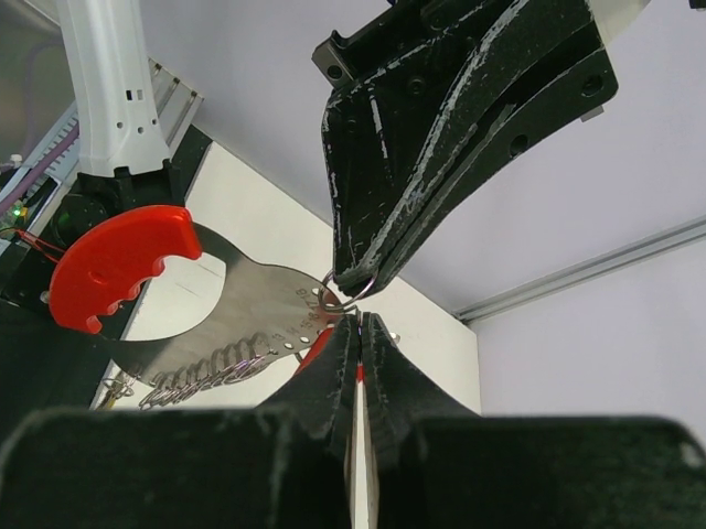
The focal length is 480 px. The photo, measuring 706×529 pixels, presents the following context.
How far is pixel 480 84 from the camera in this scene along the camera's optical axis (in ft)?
0.53

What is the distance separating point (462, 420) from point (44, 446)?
0.095 ft

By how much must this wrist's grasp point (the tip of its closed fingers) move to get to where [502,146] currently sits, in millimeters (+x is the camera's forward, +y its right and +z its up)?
(26, 53, 63)

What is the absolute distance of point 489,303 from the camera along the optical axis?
1.05m

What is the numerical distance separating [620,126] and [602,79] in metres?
0.61

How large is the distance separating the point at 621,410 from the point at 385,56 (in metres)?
0.79

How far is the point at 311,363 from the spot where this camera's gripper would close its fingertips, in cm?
4.7

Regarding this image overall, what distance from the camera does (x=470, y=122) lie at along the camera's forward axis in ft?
0.54

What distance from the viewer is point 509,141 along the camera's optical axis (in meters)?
0.17

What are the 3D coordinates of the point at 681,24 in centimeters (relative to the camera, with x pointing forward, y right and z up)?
(57.4, 40.4, 29.6)

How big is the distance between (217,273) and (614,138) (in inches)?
24.07

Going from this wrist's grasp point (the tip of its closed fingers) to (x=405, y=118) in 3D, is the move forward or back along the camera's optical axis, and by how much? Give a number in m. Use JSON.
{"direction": "forward", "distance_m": 0.032}

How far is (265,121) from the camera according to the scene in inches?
29.37

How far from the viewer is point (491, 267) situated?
3.161ft

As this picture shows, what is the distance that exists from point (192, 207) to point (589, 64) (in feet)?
1.84

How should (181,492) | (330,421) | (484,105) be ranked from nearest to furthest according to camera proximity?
(181,492) → (330,421) → (484,105)

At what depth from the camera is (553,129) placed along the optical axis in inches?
7.07

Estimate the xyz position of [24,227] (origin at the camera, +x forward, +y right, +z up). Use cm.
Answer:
(47.9, -32.8, 3.7)

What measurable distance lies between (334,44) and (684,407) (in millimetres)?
787

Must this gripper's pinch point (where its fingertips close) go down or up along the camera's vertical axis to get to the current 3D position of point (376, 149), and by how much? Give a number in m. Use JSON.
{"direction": "up", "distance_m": 0.063}

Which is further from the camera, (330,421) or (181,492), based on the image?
(330,421)

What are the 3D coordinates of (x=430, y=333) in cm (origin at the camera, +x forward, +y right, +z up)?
(93.9, 15.4, -13.6)

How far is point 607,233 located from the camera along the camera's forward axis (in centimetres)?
85.7

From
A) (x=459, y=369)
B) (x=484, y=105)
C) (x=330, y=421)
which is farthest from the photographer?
(x=459, y=369)

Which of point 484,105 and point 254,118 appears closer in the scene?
point 484,105

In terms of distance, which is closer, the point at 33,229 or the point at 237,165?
the point at 33,229

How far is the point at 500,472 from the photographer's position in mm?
30
